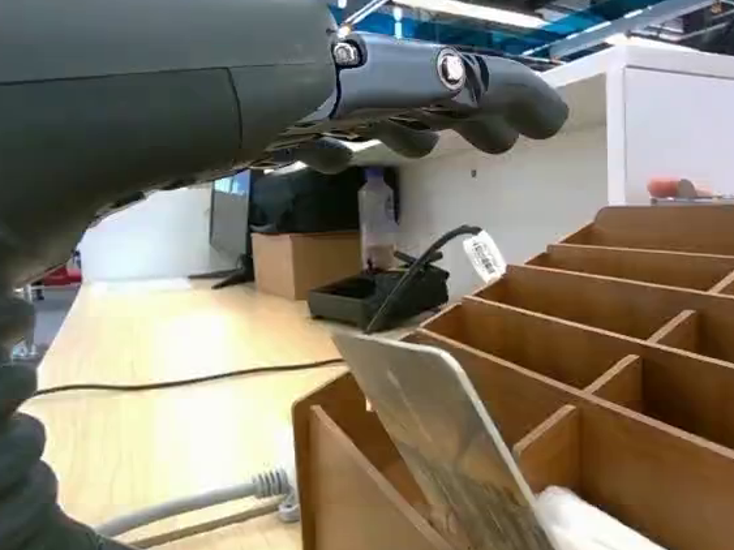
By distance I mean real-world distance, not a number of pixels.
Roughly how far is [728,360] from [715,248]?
5.8cm

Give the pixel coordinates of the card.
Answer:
(443, 458)

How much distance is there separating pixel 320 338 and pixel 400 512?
1.522 ft

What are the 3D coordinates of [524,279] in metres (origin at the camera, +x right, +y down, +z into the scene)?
(0.061, 0.002, 0.213)

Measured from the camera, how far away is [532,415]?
154mm

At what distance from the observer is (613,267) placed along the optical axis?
201mm

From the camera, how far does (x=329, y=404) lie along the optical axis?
0.20 m

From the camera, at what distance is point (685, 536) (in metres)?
0.11

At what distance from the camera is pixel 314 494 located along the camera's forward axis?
19.9 cm

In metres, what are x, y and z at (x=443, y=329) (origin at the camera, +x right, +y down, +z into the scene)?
(0.030, 0.021, 0.217)

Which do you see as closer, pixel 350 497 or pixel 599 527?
pixel 599 527

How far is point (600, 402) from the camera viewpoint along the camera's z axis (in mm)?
132

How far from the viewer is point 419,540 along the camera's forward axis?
0.426ft

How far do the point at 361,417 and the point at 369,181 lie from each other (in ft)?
2.04

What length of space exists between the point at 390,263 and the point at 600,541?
0.66m

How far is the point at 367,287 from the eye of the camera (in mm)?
701
